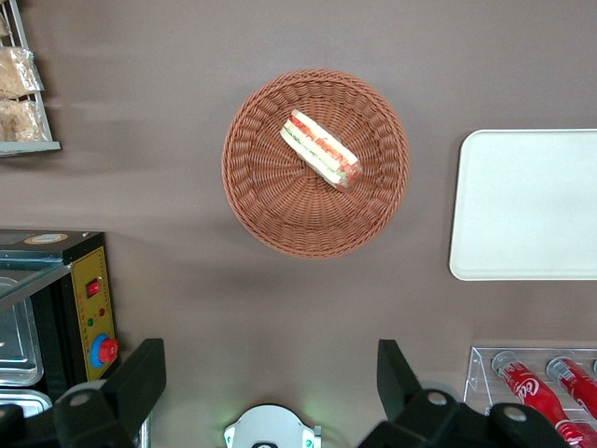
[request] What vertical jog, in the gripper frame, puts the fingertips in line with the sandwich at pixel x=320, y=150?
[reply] Up by 10.3 centimeters.
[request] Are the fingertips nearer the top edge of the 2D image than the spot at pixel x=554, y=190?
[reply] No.
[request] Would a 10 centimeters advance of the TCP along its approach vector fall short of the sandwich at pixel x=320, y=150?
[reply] Yes.
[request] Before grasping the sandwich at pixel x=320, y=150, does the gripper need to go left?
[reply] No.
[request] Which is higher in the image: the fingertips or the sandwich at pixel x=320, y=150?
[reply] The sandwich at pixel x=320, y=150.
